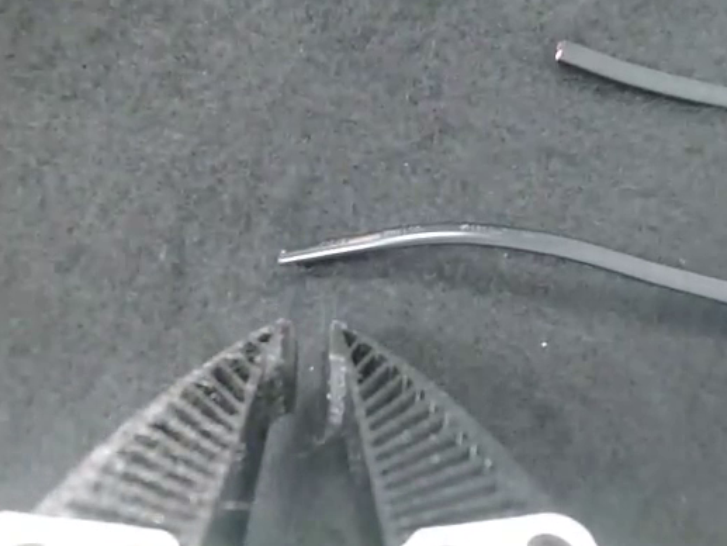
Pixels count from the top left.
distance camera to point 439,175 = 15.0 centimeters
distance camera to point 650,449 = 14.8 centimeters
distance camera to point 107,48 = 14.6 centimeters
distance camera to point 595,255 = 15.1 centimeters
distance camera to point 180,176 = 14.5 centimeters
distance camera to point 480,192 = 15.0 centimeters
